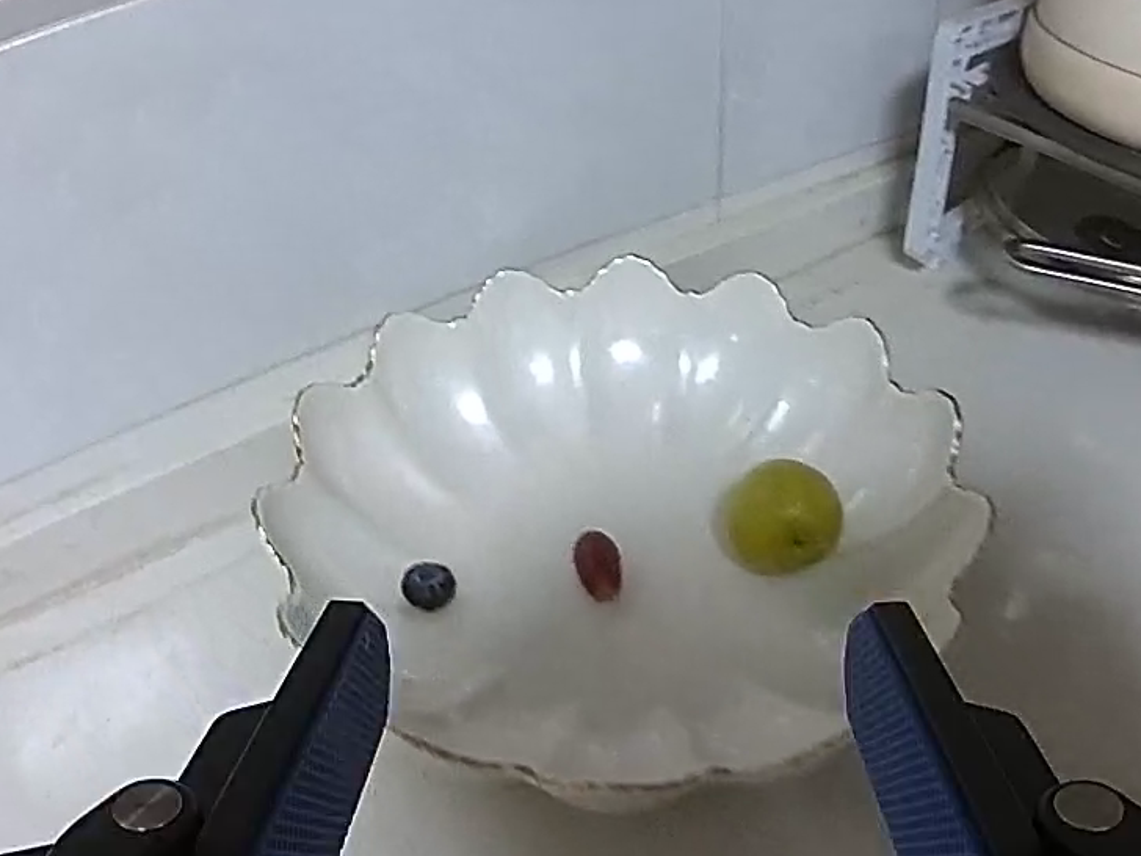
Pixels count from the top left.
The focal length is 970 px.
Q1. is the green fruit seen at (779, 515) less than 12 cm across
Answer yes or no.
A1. Yes.

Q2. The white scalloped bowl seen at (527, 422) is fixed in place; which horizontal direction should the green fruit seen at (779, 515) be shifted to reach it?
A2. Left.

